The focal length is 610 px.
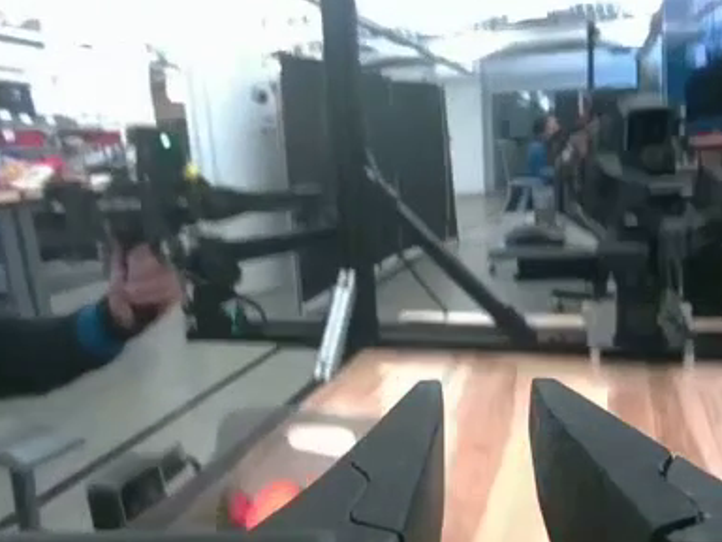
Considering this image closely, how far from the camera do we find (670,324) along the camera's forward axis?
695 mm

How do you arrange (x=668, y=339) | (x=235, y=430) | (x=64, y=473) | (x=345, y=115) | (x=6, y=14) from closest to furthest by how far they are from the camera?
(x=235, y=430), (x=668, y=339), (x=345, y=115), (x=64, y=473), (x=6, y=14)

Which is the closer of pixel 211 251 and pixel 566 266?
pixel 211 251

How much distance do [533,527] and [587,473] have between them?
15.18 inches

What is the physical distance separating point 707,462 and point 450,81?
484.8cm

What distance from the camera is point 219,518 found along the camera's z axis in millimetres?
423

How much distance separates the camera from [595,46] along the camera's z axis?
464.1cm

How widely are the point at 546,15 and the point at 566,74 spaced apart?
18.44 inches

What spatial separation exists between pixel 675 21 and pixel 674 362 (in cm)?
95.9

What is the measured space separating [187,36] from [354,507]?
5017 mm

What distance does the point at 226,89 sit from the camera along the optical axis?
179.03 inches

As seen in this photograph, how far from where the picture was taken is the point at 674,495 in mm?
60

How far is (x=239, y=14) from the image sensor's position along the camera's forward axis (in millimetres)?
4603

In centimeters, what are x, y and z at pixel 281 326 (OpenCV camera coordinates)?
(-11.3, 8.1, 90.6)

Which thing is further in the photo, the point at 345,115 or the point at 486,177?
the point at 486,177

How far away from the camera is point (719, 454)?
1.556 ft

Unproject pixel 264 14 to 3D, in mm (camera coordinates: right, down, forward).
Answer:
(-689, -1867, 4632)

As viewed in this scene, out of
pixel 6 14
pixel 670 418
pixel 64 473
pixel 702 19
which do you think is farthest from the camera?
pixel 6 14

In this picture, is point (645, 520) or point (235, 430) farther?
point (235, 430)

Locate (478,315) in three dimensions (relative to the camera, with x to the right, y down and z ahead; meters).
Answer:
(0.174, 0.065, 0.884)

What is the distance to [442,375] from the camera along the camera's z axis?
714mm

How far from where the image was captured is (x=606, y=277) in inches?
28.52
